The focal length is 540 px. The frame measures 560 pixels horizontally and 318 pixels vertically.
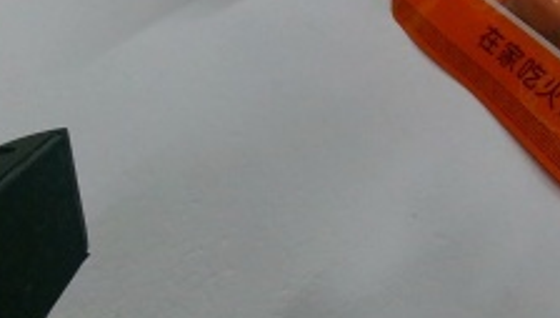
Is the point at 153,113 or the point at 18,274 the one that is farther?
the point at 153,113

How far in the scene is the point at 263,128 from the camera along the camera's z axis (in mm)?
187

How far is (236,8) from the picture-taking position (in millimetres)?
227

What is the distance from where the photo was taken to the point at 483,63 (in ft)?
0.585

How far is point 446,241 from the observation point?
155 mm

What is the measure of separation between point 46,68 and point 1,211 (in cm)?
15.6

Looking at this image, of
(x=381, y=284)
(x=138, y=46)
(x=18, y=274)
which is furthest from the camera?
(x=138, y=46)

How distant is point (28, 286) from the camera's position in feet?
0.266

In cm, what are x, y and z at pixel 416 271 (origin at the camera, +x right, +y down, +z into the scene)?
(3.8, 3.2, 15.0)

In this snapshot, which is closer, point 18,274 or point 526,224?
point 18,274

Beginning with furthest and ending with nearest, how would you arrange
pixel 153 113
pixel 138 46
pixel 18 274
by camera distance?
pixel 138 46 > pixel 153 113 > pixel 18 274

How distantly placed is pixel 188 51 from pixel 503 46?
115 mm

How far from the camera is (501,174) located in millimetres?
167

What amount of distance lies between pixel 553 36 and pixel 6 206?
15.9 centimetres

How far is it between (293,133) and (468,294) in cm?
7.5

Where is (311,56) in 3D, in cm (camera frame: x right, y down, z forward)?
(1.2, -3.9, 20.6)

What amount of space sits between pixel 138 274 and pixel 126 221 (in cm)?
1.9

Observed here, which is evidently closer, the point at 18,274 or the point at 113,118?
the point at 18,274

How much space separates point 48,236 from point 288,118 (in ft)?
0.368

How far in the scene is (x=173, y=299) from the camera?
0.153 metres

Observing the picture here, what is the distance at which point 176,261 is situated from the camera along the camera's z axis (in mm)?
159

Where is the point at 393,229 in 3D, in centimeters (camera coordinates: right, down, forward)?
(3.4, 2.1, 15.9)

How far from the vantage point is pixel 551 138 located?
0.532 feet
